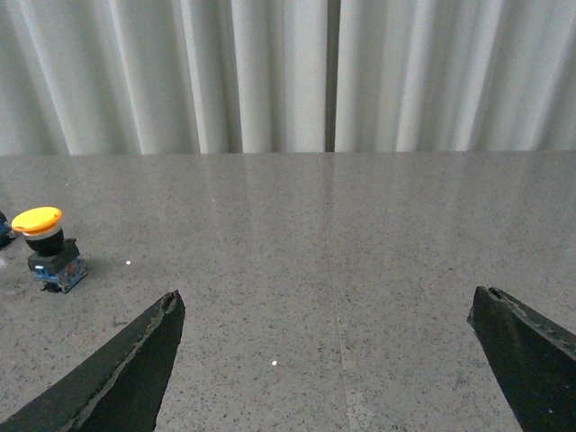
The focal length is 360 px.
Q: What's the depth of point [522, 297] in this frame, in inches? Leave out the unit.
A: 13.2
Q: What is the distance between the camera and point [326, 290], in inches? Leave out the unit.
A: 13.6
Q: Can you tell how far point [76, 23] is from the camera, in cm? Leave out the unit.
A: 60.9
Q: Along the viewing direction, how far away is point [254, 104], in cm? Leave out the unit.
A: 66.2
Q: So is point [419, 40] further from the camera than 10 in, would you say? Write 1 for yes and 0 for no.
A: 1
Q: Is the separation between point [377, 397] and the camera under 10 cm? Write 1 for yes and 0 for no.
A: 0
